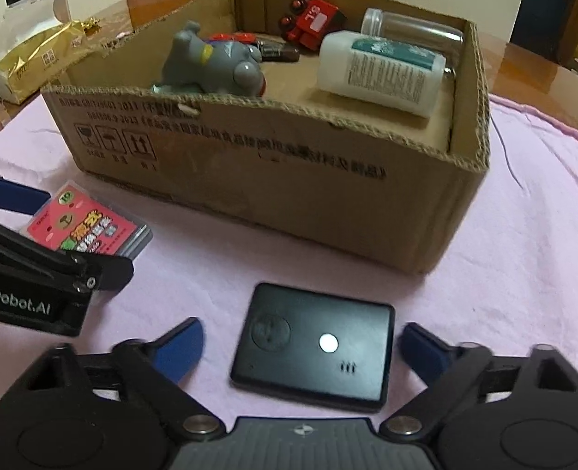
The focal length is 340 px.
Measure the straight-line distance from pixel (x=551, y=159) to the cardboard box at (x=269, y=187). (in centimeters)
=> approx 24.8 cm
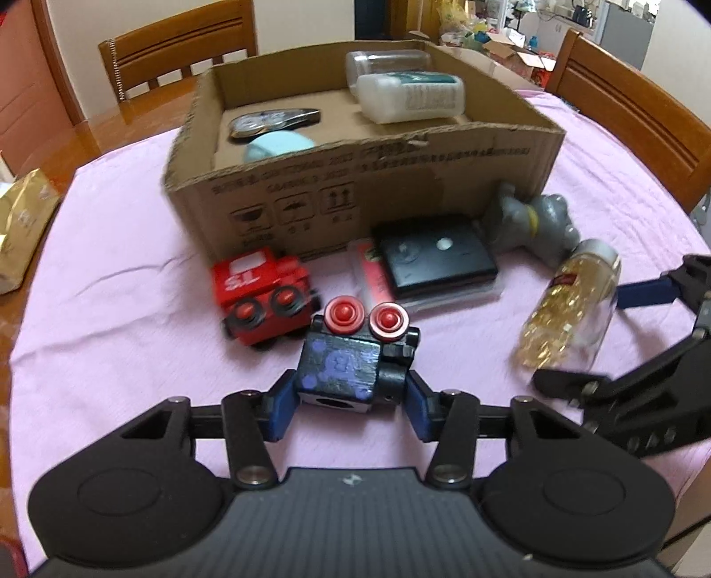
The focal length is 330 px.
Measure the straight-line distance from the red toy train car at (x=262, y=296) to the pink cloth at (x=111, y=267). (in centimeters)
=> approx 14.8 cm
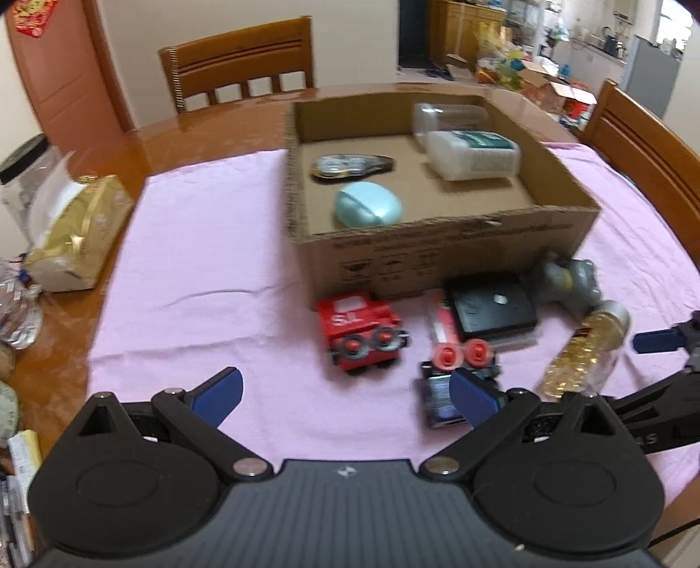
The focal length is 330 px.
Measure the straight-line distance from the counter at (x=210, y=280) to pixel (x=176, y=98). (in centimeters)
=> approx 65.8 cm
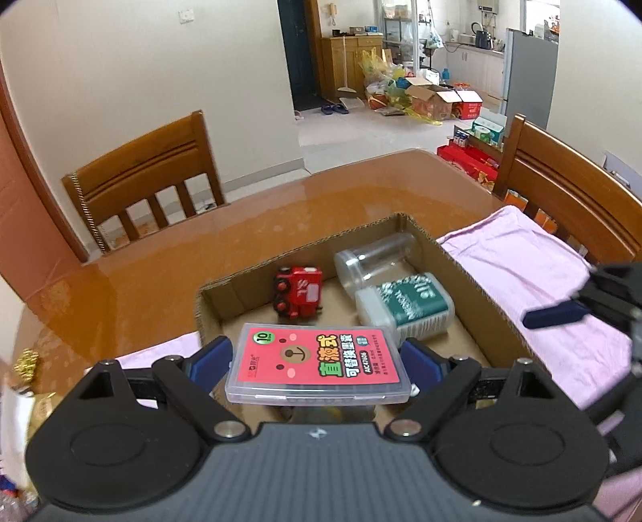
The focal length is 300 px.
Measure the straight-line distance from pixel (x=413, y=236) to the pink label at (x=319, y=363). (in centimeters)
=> approx 22.8 cm
